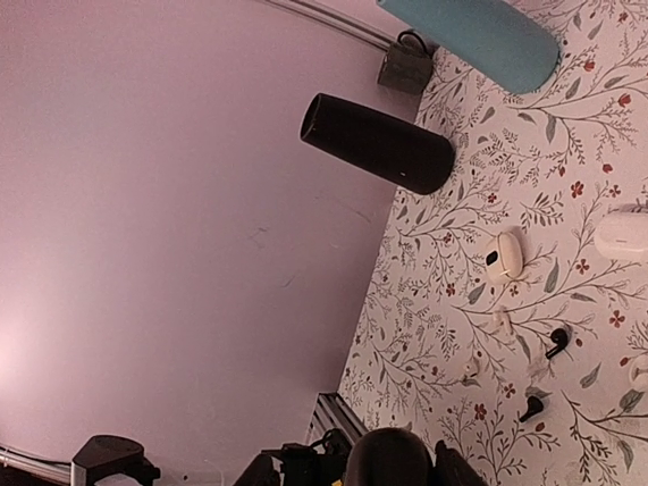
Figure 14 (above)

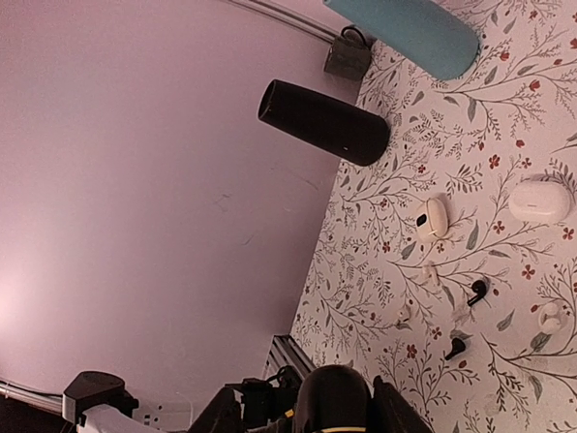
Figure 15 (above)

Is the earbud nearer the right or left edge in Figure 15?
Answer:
right
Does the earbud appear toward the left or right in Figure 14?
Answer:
right
